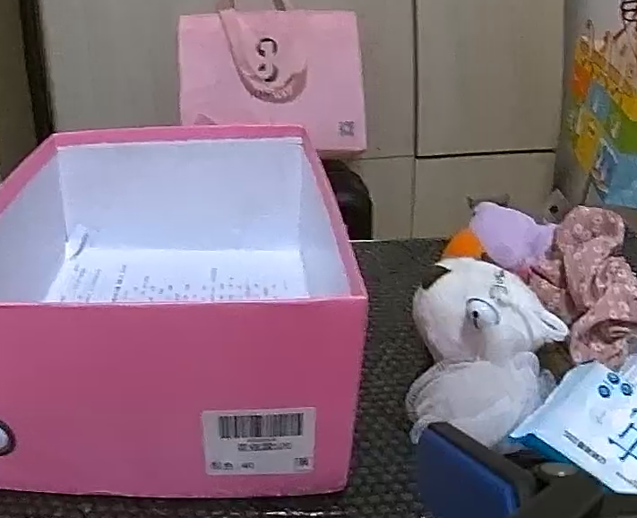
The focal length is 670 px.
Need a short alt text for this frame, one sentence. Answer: A pink box sits on a dark woven surface beside soft toys, a floral cloth and a blue and white pack.
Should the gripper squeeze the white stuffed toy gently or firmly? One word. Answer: Gently
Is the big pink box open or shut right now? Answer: Open, no lid on
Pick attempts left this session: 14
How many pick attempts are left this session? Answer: There are 14 pick attempts left this session.
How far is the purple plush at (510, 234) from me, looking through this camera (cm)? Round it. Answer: 53cm
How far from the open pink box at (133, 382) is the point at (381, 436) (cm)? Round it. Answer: 15cm
